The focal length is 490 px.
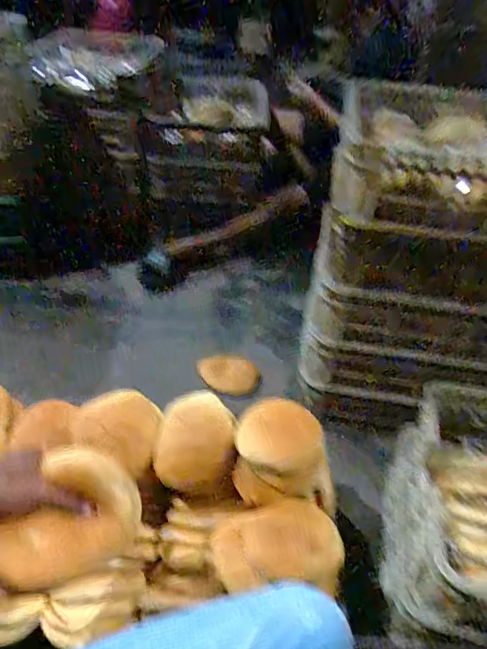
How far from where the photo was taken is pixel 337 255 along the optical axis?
1.005 metres

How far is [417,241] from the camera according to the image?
916 mm

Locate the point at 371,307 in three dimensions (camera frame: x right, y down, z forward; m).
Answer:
(0.257, -0.028, 1.004)

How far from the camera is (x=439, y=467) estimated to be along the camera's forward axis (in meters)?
0.846

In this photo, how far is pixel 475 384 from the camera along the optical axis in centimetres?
100.9

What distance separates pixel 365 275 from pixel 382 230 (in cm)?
10.0

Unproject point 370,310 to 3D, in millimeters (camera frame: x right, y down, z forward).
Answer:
(257, -23, 1008)

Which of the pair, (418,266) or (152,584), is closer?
(152,584)

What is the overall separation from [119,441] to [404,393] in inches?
24.20

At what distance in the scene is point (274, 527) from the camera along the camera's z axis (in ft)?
2.449

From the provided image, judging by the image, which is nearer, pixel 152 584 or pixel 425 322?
pixel 152 584

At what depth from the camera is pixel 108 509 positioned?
55.6cm

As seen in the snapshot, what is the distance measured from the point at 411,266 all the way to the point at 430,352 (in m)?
0.190

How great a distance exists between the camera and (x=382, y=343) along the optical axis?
1025 mm

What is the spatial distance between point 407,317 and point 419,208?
0.709ft

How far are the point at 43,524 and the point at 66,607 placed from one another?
0.293 m

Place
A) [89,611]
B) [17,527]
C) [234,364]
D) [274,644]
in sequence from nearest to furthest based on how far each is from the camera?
[274,644] < [17,527] < [89,611] < [234,364]

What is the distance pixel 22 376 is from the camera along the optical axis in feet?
4.551

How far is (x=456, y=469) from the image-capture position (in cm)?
84.2

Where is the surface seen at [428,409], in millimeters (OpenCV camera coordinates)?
(384, 181, 1016)

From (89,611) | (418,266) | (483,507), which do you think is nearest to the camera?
(89,611)

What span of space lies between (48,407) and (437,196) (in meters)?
0.764
